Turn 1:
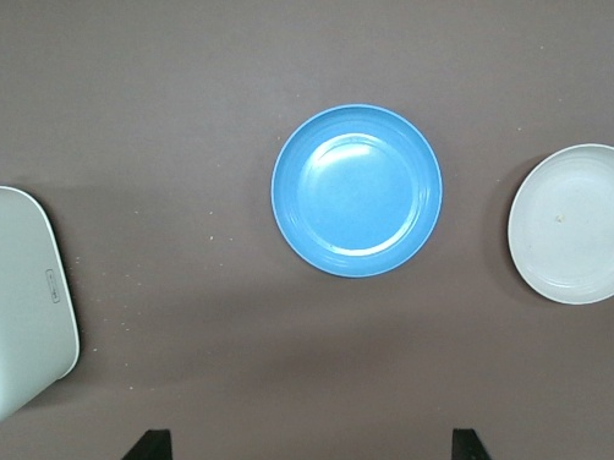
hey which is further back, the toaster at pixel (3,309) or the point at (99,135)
The point at (99,135) is further away.

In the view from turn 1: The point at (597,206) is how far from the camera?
Maybe 570 millimetres.

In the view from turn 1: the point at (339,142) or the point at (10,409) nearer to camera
The nearer one is the point at (10,409).

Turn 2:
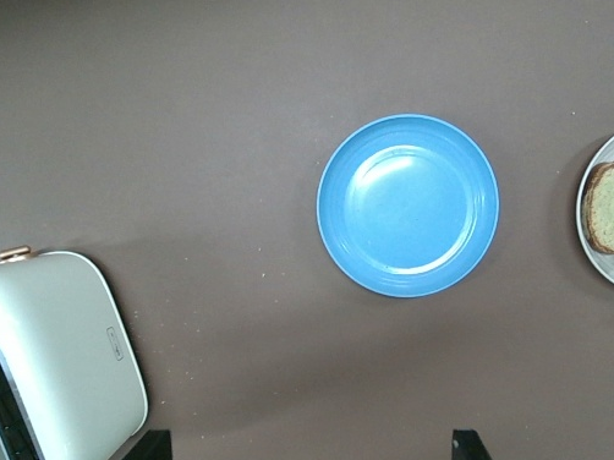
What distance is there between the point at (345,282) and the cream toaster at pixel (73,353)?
Approximately 285 millimetres.

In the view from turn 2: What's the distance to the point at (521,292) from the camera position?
I'd estimate 529 millimetres.

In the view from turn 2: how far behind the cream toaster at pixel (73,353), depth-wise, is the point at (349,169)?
Roughly 72 millimetres farther from the camera.

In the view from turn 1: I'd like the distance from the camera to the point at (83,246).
About 574 millimetres.

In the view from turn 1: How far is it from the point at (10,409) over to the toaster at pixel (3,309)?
Roughly 93 millimetres in a straight line.

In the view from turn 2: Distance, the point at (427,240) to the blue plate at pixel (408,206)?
It comes to 45 millimetres.

